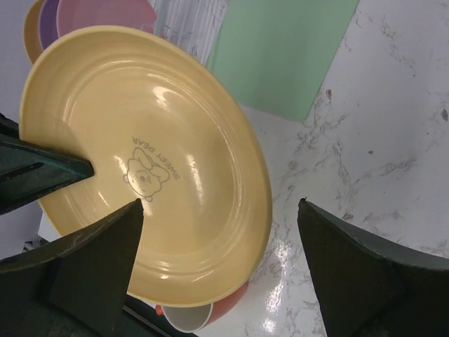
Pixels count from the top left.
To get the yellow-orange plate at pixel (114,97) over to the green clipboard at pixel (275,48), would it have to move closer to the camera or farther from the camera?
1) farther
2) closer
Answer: 1
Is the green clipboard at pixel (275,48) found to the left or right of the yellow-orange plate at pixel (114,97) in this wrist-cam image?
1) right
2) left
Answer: 1
